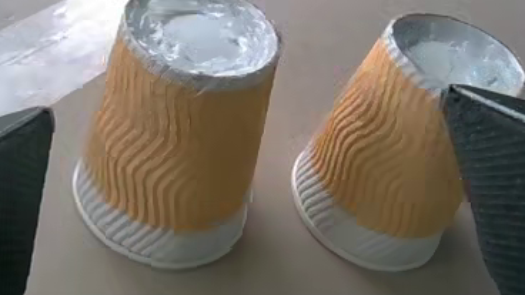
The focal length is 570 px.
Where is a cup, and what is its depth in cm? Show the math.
Pixel: (375, 180)
Edge pixels: (339, 254), (464, 23)
Size in the image = sqrt((464 - 339)^2 + (254 - 23)^2) = 263 px
Actual size: about 10.2 cm
Depth = focal length * actual size / size in the image = 570 * 10.2 / 263 = 22.1 cm
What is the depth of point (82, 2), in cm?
33.1
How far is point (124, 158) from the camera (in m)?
0.19
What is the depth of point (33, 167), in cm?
9.2
